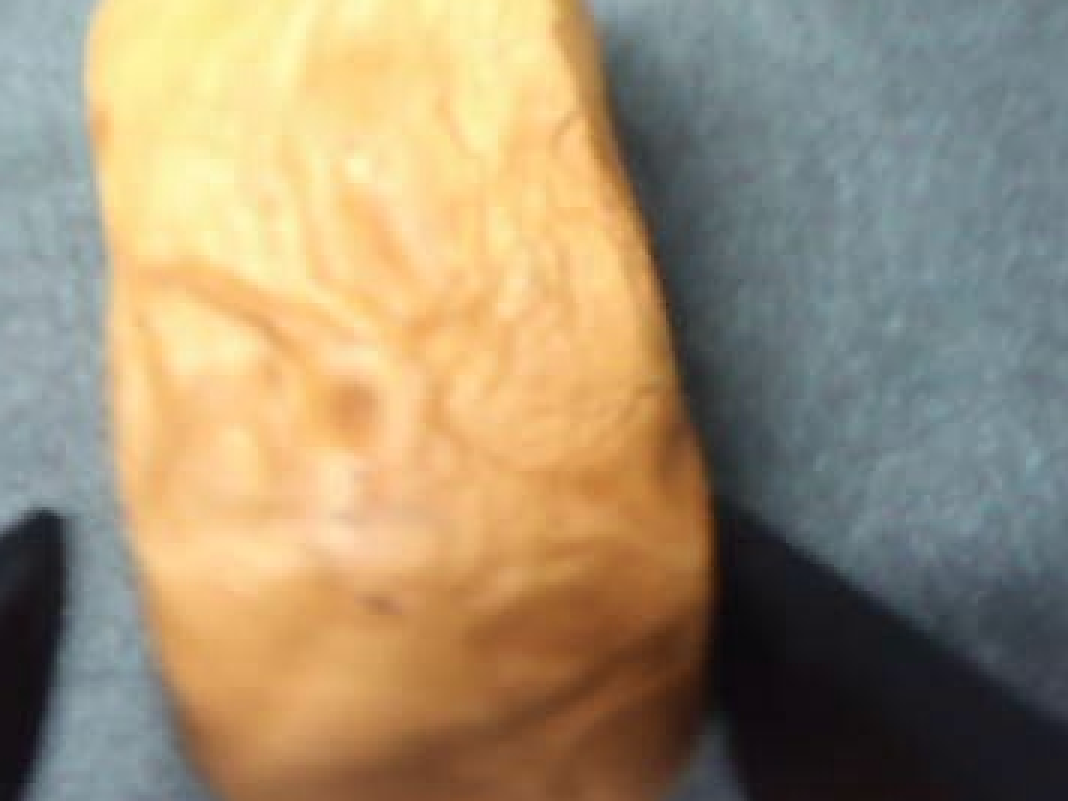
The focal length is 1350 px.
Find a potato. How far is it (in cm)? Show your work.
Pixel: (403, 475)
Endpoints: (108, 428), (661, 301)
Apparent size = √((661 - 108)² + (428 - 301)²) = 567 px
True size ≈ 4.6 cm
Distance from the camera = focal length · true size / apparent size = 1350 · 4.6 / 567 = 11.0 cm
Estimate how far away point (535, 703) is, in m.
0.103
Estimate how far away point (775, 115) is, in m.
0.162
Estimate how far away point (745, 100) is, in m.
0.162
